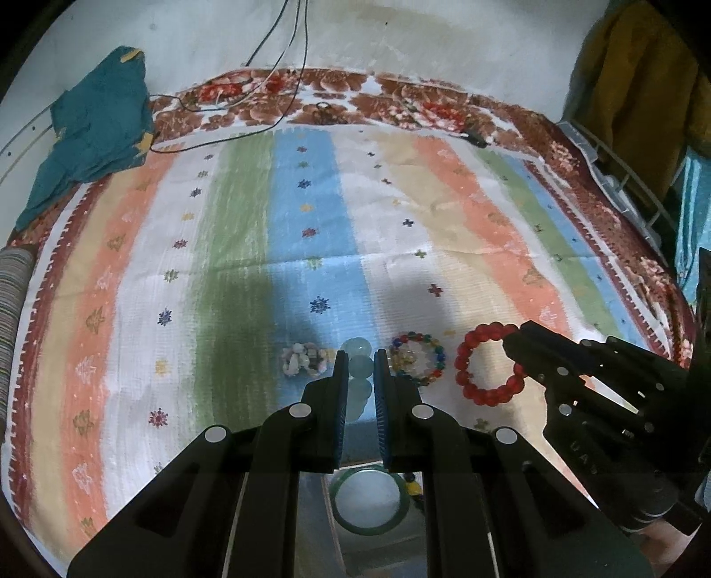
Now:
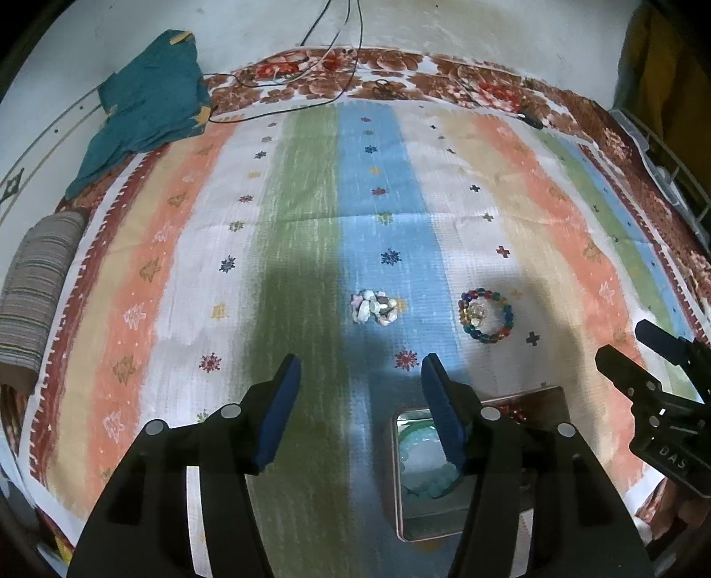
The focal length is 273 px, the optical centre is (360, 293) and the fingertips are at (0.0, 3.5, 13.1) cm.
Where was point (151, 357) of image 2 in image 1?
[106, 412]
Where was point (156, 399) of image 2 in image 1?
[115, 453]
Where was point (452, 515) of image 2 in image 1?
[398, 546]
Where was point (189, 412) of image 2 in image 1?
[147, 466]
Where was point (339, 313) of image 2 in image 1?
[270, 367]
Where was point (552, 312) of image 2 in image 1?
[487, 348]
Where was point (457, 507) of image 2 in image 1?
[401, 538]
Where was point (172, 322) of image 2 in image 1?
[120, 376]
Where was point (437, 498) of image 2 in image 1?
[382, 533]
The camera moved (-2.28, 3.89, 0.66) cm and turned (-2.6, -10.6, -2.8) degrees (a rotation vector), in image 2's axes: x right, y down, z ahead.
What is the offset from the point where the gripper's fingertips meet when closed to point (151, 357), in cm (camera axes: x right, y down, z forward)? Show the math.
Match in image 1: (106, 412)
Lens distortion: too large to triangulate
Depth ≈ 22.5 cm
Right of the camera ≈ -22.4 cm
Down from the camera ≈ 6.9 cm
From the fingertips = (right, down, depth) - fingertips = (-22.4, 6.9, 22.5) - (0.0, 3.5, 13.1) = (-22.4, 3.4, 9.4) cm
Between the fingers? no
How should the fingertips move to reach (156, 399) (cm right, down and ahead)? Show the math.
Match in image 1: (115, 453)
Lens distortion: too large to triangulate
Depth ≈ 20.1 cm
Right of the camera ≈ -20.4 cm
Down from the camera ≈ 10.6 cm
From the fingertips = (right, down, depth) - fingertips = (-20.4, 10.6, 20.1) - (0.0, 3.5, 13.1) = (-20.4, 7.1, 7.0) cm
Between the fingers? no
